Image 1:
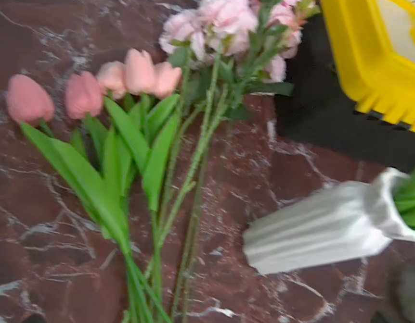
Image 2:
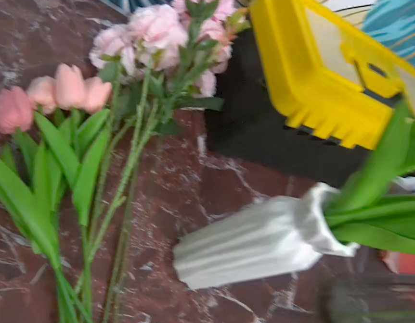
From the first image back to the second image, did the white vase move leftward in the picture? yes
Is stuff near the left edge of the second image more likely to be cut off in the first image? no
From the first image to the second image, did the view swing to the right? yes
